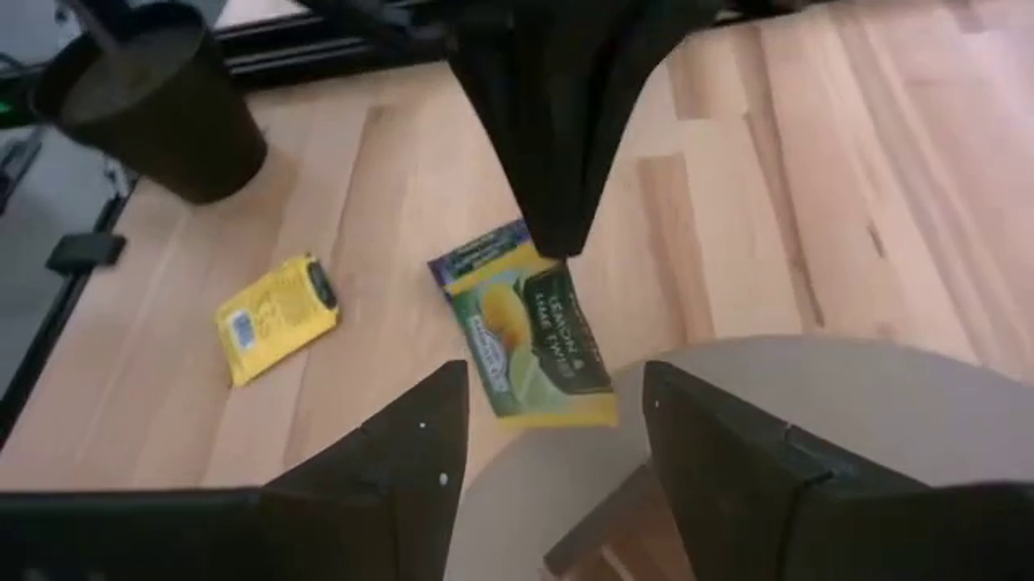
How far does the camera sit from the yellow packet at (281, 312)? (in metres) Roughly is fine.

roughly 0.32 metres

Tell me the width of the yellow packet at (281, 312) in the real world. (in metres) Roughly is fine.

roughly 0.07 metres

